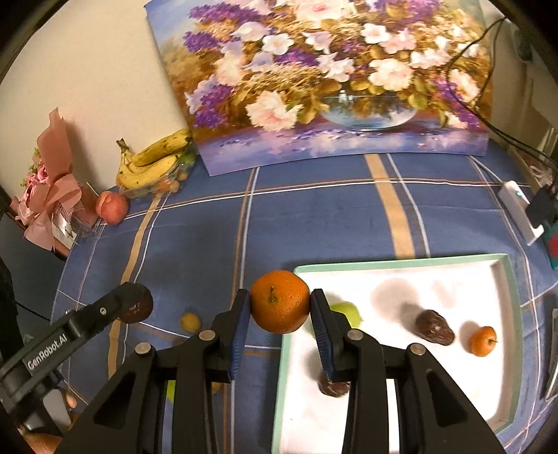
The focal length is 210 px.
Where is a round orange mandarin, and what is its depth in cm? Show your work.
Pixel: (280, 306)
Endpoints: (280, 269), (280, 334)
Span in pixels = 334 - 269 = 65 px
Real span ~ 3.9 cm
Depth = focal length * real span / span in pixels = 210 * 3.9 / 65 = 12.6 cm
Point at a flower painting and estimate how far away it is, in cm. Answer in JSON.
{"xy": [331, 80], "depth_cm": 24.6}
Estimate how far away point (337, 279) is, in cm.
22.9
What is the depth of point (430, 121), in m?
0.26
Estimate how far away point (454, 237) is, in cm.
21.2
